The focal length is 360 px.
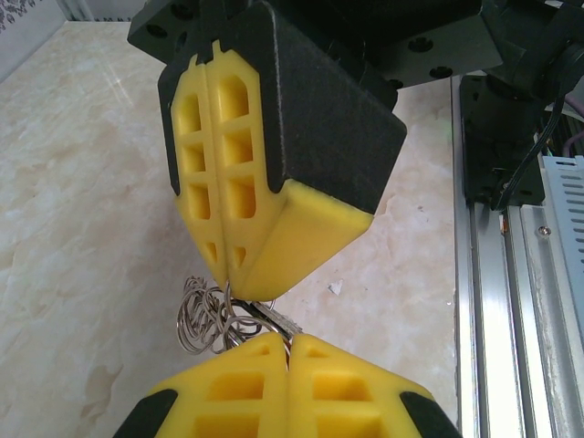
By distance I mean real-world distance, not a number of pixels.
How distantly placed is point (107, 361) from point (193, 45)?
0.299 meters

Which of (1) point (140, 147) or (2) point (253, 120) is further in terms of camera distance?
(1) point (140, 147)

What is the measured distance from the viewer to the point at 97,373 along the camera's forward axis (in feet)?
0.986

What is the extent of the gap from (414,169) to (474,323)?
0.562 ft

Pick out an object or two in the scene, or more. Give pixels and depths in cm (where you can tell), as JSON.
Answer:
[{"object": "short silver key", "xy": [276, 319]}, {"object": "aluminium rail", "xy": [511, 302], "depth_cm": 29.6}, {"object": "small white fleck", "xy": [336, 287], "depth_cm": 32.0}]

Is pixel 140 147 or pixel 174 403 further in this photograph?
pixel 140 147

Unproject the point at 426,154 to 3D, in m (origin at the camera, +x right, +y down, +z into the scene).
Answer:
(0.156, -0.075, 0.398)

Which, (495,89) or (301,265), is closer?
(301,265)

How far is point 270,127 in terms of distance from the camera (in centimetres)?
7.5

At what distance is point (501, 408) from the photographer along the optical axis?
25.4 centimetres

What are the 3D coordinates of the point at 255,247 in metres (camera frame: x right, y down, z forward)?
(-0.007, 0.006, 0.086)

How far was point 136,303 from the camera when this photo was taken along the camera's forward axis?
0.334m

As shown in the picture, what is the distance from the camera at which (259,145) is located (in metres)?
0.079

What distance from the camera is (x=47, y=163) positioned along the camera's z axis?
0.462 m

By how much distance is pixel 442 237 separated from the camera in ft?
1.106

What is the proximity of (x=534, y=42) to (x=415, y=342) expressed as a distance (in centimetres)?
25.9

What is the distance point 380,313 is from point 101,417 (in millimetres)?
239

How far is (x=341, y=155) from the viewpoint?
86 millimetres
